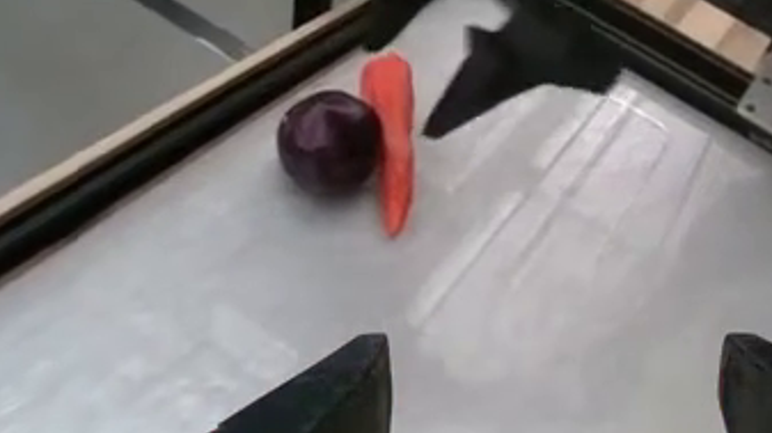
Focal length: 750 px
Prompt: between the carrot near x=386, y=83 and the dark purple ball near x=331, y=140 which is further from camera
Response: The carrot

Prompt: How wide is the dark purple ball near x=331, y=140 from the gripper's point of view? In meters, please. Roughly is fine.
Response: 0.06 m

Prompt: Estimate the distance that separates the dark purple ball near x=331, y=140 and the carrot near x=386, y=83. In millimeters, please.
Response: 92 mm

